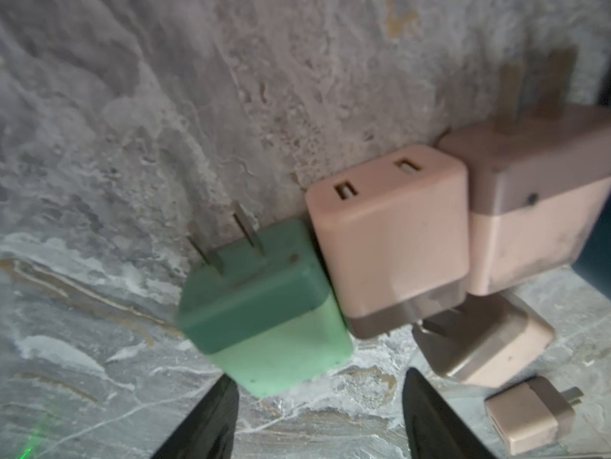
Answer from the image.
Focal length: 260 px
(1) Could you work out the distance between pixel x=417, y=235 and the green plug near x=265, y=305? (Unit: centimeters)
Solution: 4.3 cm.
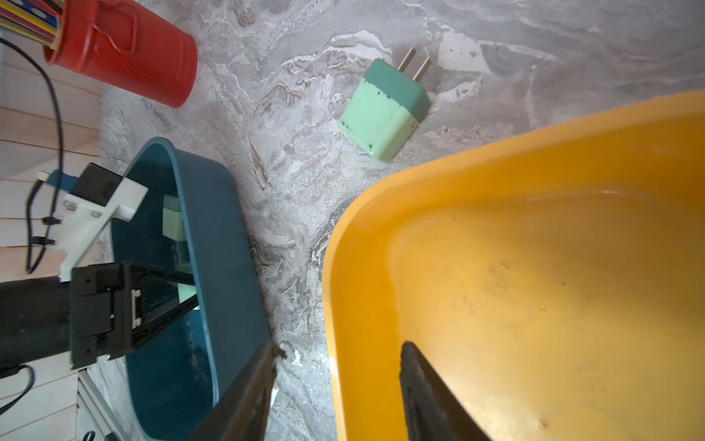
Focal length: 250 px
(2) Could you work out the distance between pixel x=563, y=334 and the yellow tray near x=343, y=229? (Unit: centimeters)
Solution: 11.9 cm.
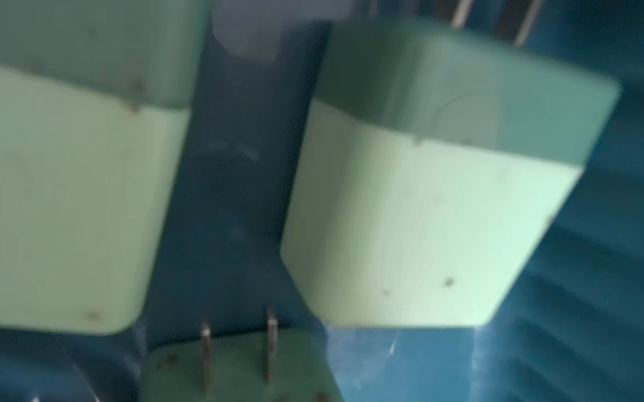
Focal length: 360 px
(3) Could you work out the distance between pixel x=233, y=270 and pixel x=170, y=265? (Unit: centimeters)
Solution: 1.4 cm.
